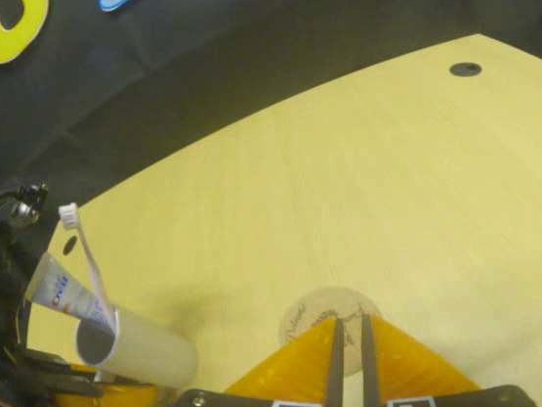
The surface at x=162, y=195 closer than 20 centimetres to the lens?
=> No
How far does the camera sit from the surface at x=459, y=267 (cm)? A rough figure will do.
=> About 22 centimetres
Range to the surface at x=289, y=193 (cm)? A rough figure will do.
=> About 38 centimetres
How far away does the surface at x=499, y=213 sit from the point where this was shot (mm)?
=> About 232 millimetres
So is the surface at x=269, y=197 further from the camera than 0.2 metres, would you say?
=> Yes
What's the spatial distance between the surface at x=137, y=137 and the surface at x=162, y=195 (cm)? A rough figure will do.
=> About 21 centimetres
